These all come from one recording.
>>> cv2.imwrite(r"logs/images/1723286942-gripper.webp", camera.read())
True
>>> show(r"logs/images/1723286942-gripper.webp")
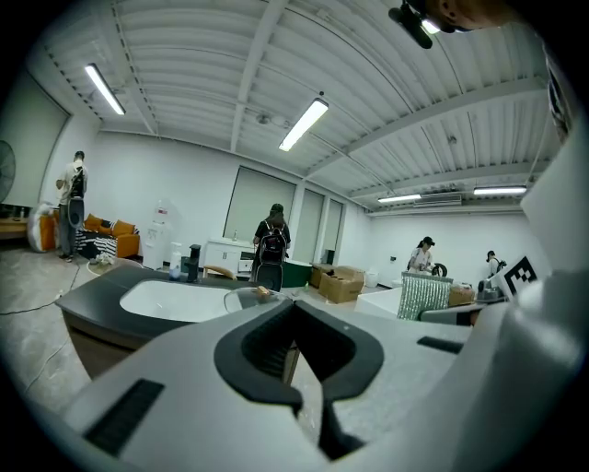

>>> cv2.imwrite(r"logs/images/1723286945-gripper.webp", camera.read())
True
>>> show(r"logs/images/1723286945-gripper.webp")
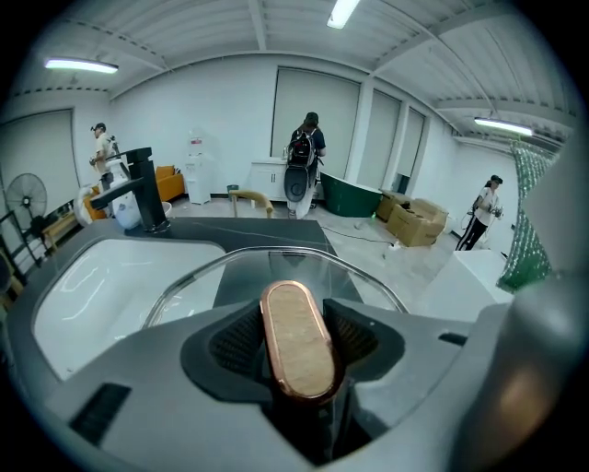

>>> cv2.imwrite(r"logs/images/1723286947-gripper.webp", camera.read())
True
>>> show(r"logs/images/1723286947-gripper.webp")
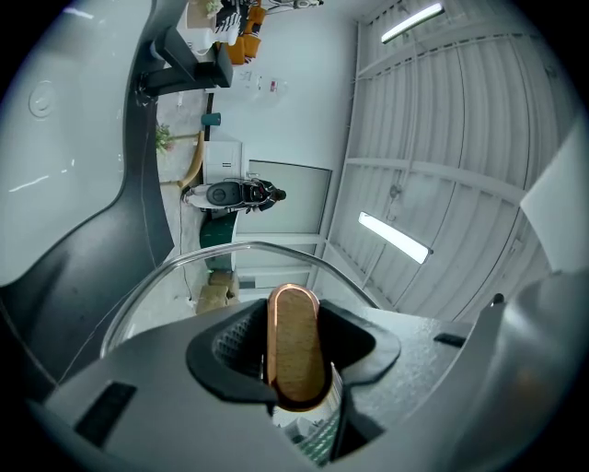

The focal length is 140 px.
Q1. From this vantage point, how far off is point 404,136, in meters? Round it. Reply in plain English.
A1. The camera is 1.4 m from point 404,136.

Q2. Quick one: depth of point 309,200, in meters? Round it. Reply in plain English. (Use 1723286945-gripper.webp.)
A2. About 2.0 m from the camera.

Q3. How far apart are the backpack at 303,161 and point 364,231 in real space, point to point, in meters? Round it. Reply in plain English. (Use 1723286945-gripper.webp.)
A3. Looks like 1.4 m.

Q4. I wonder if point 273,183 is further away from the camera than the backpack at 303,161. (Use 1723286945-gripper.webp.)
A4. Yes.

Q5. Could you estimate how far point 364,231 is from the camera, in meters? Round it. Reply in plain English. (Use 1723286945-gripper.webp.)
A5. Roughly 2.0 m from the viewpoint.

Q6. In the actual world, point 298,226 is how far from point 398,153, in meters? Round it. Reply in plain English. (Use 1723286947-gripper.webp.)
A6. Best guess: 2.5 m.

